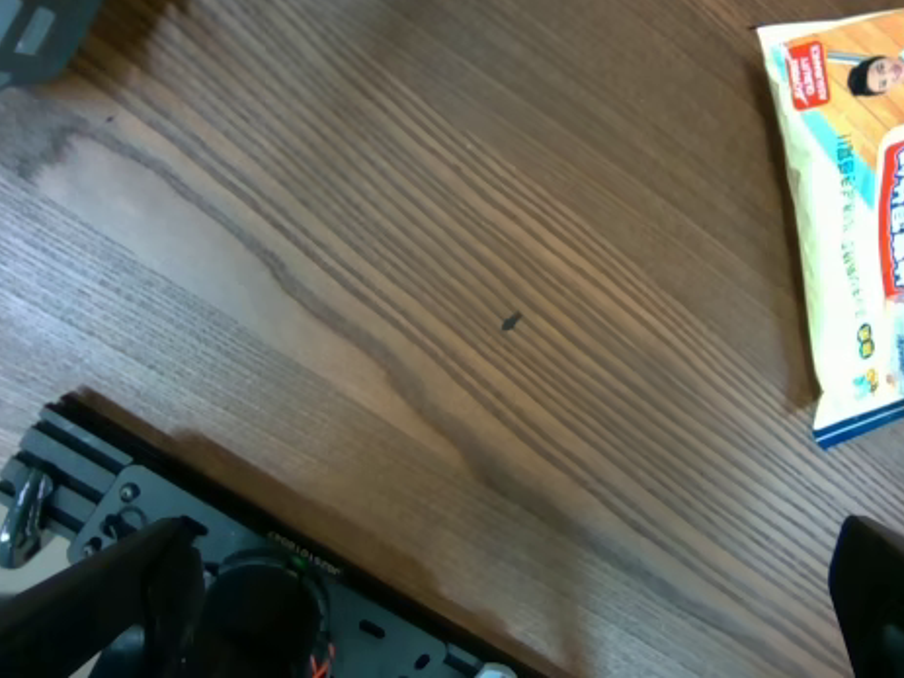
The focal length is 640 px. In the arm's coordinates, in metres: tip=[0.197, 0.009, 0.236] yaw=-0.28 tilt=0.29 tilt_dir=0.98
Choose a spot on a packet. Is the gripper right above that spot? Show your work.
Packet: at (881, 79)
Where the gripper would land: (473, 305)
Error right in the picture ≈ 0.186 m
Error up in the picture ≈ 0.111 m
Picture right, in the arm's axes = (cos(yaw), sin(yaw)) = (cos(-0.28), sin(-0.28)) = (0.961, -0.276)
Picture up, in the arm's axes = (-sin(yaw), cos(yaw)) = (0.276, 0.961)
Move = error right * picture right + error up * picture up = 0.186 * (0.961, -0.276) + 0.111 * (0.276, 0.961) = (0.209, 0.055) m
Goal = tip + move = (0.197, 0.009) + (0.209, 0.055) = (0.406, 0.064) m
Length of the move = sqrt(0.209^2 + 0.055^2) = 0.216 m
Lined up (within 0.02 m)? 0.216 >= 0.02, so no
